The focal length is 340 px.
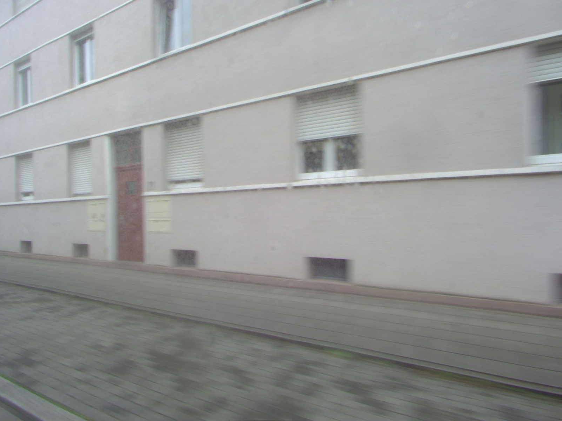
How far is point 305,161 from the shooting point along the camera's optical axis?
6.80 metres

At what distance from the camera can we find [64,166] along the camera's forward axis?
984cm

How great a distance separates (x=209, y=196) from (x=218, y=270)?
1.49m

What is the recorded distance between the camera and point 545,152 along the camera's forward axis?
5034 millimetres

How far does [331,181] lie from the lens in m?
5.88

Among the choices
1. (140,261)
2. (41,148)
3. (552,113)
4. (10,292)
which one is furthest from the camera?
(41,148)

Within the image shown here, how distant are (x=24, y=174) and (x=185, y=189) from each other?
7.66 meters

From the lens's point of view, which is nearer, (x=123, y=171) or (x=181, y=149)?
(x=181, y=149)

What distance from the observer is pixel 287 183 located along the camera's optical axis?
20.5 ft

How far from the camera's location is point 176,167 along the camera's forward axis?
7.86m

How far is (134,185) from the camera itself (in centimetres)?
952

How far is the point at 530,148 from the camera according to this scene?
4.61 m

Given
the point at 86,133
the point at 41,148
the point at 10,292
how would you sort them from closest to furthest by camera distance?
the point at 10,292 → the point at 86,133 → the point at 41,148

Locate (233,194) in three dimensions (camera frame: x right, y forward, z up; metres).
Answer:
(-0.97, 6.88, 0.31)

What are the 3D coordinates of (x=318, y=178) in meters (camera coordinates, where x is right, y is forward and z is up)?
(0.65, 6.21, 0.56)

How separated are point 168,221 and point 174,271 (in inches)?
42.8

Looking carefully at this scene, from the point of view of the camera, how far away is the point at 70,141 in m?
9.67

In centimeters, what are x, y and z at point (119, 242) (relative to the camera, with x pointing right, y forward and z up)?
(-429, 892, -81)

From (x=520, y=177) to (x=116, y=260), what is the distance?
8695 mm

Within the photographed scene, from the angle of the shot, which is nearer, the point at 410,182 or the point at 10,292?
the point at 410,182

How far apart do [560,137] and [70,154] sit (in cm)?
1109

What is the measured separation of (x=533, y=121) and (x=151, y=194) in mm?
7178
